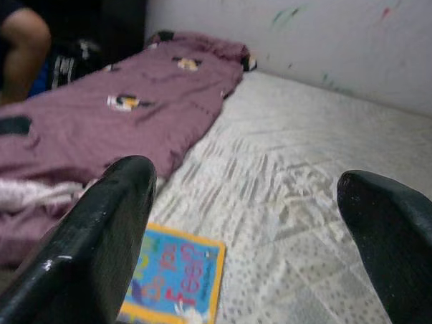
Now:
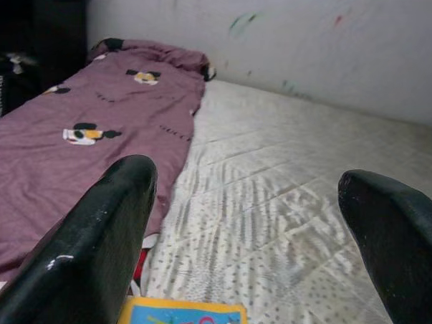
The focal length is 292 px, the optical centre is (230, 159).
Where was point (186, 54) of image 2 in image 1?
[228, 45]
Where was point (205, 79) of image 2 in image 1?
[245, 69]
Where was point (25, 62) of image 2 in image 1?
[91, 48]
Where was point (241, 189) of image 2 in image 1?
[252, 159]
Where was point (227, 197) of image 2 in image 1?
[237, 164]
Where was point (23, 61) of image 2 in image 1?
[89, 47]
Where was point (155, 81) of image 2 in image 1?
[196, 67]
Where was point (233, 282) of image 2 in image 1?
[222, 227]
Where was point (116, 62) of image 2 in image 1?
[165, 50]
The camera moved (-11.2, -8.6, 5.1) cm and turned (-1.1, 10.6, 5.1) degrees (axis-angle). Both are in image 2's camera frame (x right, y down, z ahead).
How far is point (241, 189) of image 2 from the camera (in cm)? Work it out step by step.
Match in image 1: (252, 159)
Lens distortion: small
Without the rotation = (252, 159) rotated by (1.1, -10.6, -5.1) degrees = (198, 154)
Shift in x = 198 - 241 = -43 px
Pixels from centre = 198 - 230 = -32 px
Depth = (focal length * move right - pixels from centre * move ahead) / shift = (292 * (-11.2) - (-32) * 5.1) / (-43) = (-3270.4 - (-163.2)) / (-43) = -3107.2 / (-43) = 72.3 cm
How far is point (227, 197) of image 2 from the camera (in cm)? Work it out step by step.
Match in image 1: (237, 164)
Lens distortion: small
Without the rotation = (237, 164) rotated by (1.1, -10.6, -5.1) degrees = (183, 160)
Shift in x = 183 - 227 = -44 px
Pixels from centre = 183 - 230 = -47 px
Depth = (focal length * move right - pixels from centre * move ahead) / shift = (292 * (-11.2) - (-47) * 5.1) / (-44) = (-3270.4 - (-239.7)) / (-44) = -3030.7 / (-44) = 68.9 cm
